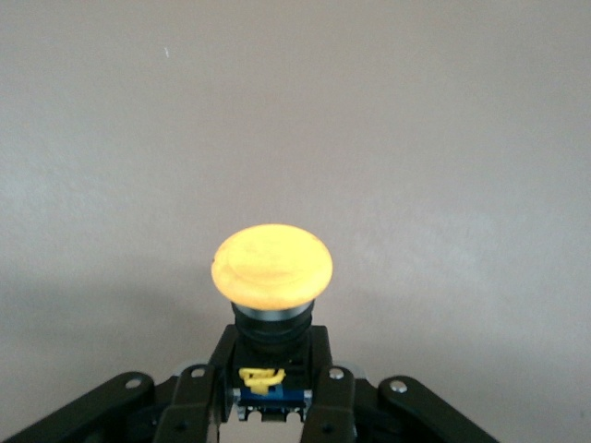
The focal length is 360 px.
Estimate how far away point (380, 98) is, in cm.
28.2
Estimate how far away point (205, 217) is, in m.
0.261
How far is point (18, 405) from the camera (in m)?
0.236
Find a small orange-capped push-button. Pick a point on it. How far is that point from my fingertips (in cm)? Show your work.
Where the fingertips would meet: pixel (275, 360), depth ~ 16.4 cm
Small orange-capped push-button: pixel (270, 267), depth ~ 10.9 cm
Forward = object depth - fingertip depth = 10.9 - 16.4 = -5.5 cm
Right of the fingertips ~ 0.2 cm
Down from the fingertips ~ -5.0 cm
Straight-line distance = sqrt(forward**2 + right**2 + down**2) = sqrt((-5.5)**2 + 0.2**2 + (-5.0)**2) = 7.4 cm
